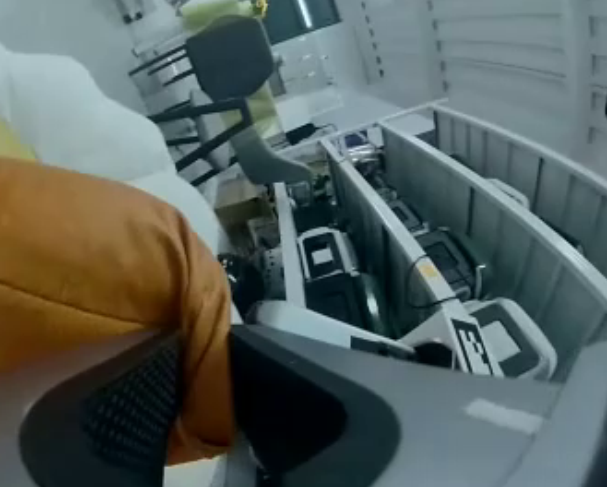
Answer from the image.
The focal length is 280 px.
Please tell me the depth of the surface at column 438, row 26 as seen from the camera. Give it in millimeters. -> Roughly 2651 millimeters.
depth of the surface at column 95, row 39
Give it in millimeters. -> Roughly 858 millimeters.
What depth does the camera see the surface at column 316, row 224 at? Give it in millimeters. -> Roughly 1519 millimeters.
Tell me how far into the scene the surface at column 56, row 34 sits, measured from the camera. Give it in millimeters. -> Roughly 593 millimeters.
How far away does the surface at column 238, row 270 sit from the point where this was shot? Give it in millimeters. -> Roughly 1246 millimeters.
Now find how far the surface at column 438, row 26 is from the surface at column 95, row 39. Give it in millimeters. -> Roughly 3463 millimeters.
Find the distance between the surface at column 43, row 106 and the camera. Give it in millimeters. -> Roughly 307 millimeters.
